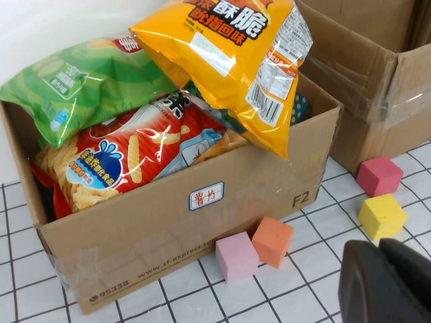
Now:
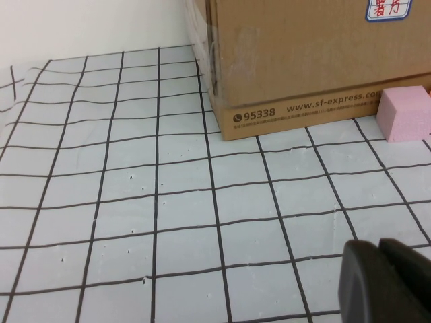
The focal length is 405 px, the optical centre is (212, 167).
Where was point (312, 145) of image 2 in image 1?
[166, 302]
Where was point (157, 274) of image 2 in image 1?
out of view
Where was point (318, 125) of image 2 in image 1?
[170, 274]
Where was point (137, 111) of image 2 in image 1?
out of view
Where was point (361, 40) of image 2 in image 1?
[189, 222]
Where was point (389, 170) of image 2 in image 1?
[229, 319]
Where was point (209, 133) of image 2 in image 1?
[70, 305]
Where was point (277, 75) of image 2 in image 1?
[122, 264]
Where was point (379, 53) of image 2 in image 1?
[206, 224]
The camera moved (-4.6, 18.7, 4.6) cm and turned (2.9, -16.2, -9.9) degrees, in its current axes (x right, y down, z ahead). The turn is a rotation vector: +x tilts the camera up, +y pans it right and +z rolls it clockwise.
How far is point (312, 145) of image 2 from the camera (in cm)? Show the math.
Same point in image 1: (166, 302)
Lens distortion: small
Without the rotation = (166, 302) rotated by (-2.9, 16.2, 9.9) degrees = (256, 325)
Parallax in y = 325 - 145 = 180 px
Pixels from centre = 325 - 167 = 158 px
Depth = (focal length * move down - pixels from centre * move ahead) / parallax = (405 * 18.7 - 158 * 4.6) / 180 = (7573.5 - 726.8) / 180 = 6846.7 / 180 = 38.0 cm
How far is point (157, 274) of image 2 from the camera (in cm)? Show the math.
Same point in image 1: out of view, so can't triangulate
Depth by eye ≈ 29.7 cm
